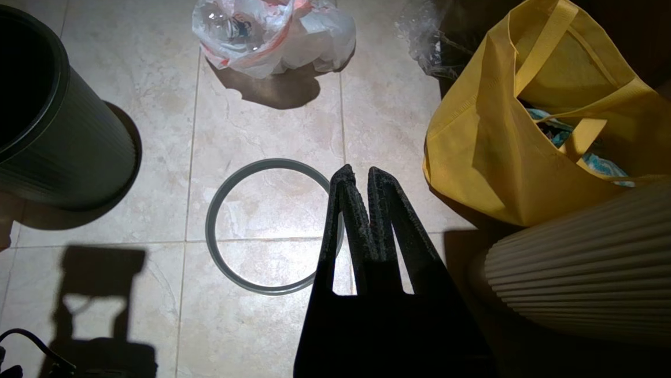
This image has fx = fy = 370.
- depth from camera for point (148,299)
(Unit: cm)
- I'd say 65.2 cm.
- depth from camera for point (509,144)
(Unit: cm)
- Looks like 53.0 cm.
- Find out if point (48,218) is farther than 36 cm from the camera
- Yep
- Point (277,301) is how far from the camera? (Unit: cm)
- I'd say 65.9 cm.
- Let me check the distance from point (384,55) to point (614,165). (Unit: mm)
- They're about 496 mm apart.
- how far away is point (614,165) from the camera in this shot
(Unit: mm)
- Roughly 546 mm from the viewpoint.
